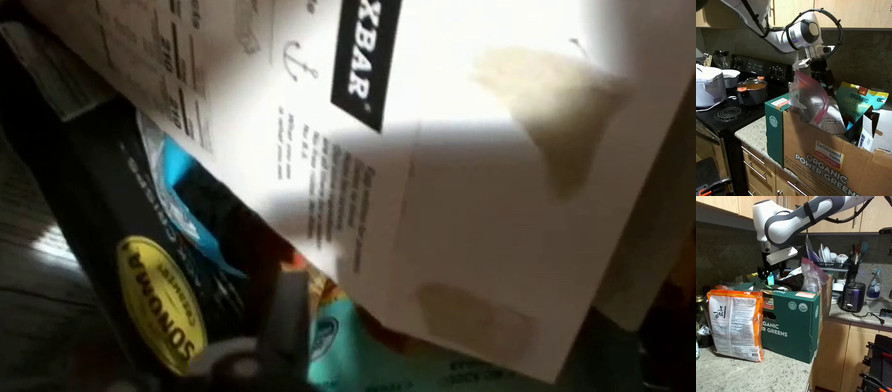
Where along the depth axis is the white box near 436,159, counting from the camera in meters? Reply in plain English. Roughly 0.175 m.
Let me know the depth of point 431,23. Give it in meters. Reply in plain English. Depth: 0.158 m.
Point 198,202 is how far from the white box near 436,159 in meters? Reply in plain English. That's roughly 0.193 m.
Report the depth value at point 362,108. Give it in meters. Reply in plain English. Somewhere near 0.184 m.
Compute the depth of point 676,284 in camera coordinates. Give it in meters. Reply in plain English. Roughly 0.301 m from the viewpoint.
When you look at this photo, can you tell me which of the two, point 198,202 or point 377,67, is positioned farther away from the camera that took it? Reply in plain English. Point 198,202 is more distant.
